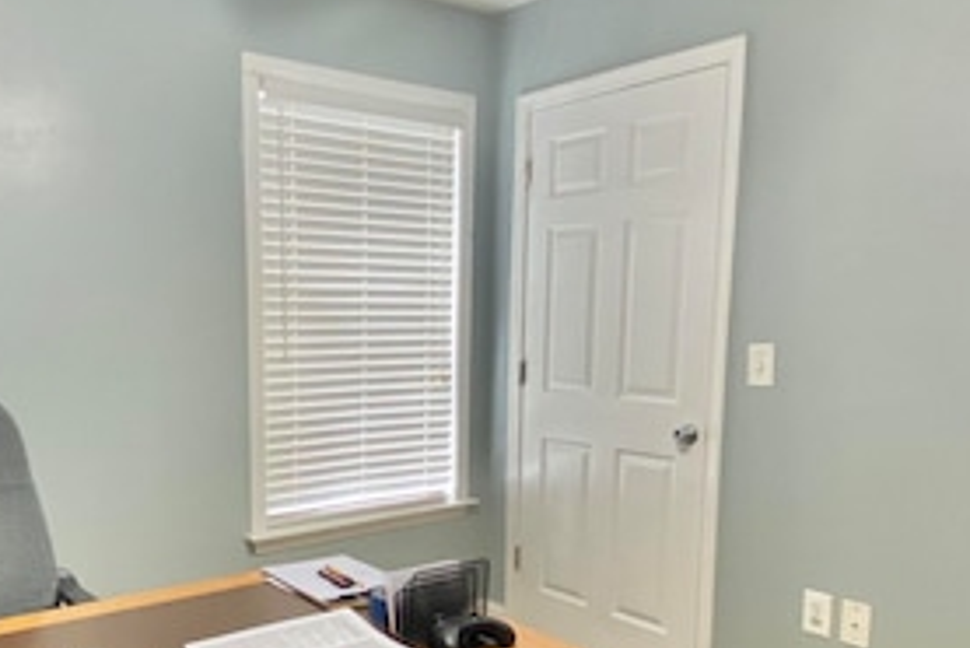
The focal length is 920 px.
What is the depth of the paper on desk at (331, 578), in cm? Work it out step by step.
Edges: (277, 586), (382, 571)
Actual size ≈ 19.7 cm
Size in pixels = sqrt((382 - 277)^2 + (586 - 571)^2) = 106 px
Distance from the camera = focal length * actual size / size in pixels = 920 * 19.7 / 106 = 171.0 cm
